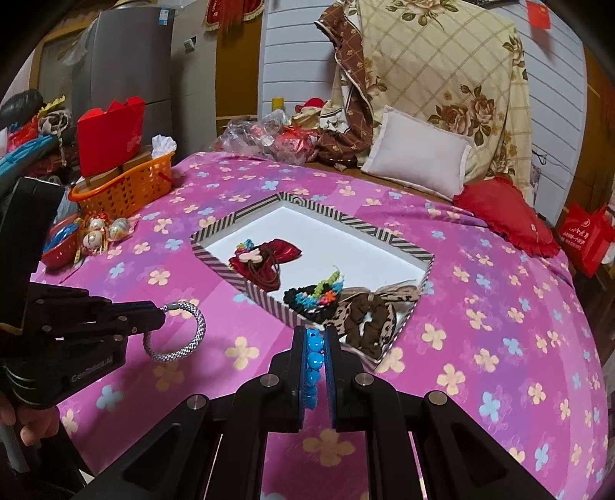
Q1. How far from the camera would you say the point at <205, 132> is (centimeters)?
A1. 131.1

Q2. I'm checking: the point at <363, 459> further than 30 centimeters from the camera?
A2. no

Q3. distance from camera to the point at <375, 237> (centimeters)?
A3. 39.7

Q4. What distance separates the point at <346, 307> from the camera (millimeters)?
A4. 288

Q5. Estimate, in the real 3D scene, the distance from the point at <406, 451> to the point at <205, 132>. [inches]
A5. 70.1

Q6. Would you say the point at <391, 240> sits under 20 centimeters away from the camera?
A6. no

